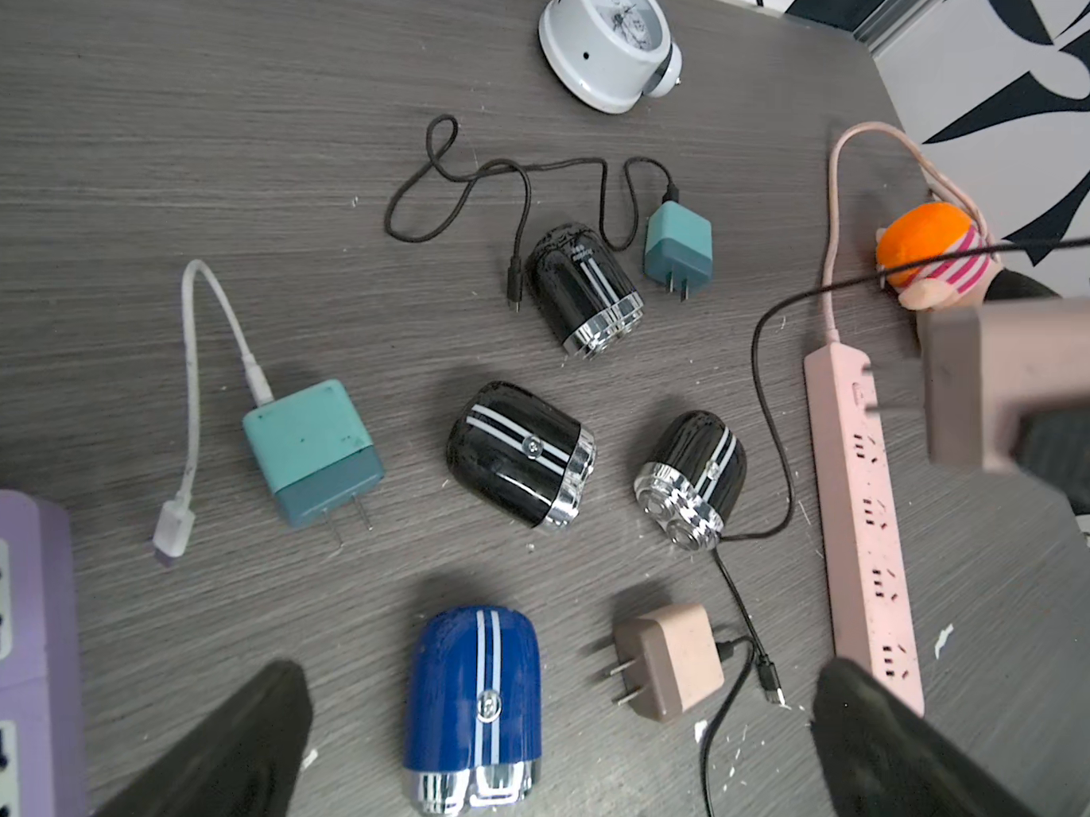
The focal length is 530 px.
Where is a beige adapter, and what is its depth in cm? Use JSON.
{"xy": [666, 667], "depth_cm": 25.8}
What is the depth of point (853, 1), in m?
0.640
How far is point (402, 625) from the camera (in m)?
0.235
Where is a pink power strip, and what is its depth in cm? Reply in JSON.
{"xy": [863, 548], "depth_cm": 34.5}
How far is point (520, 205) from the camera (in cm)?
33.5
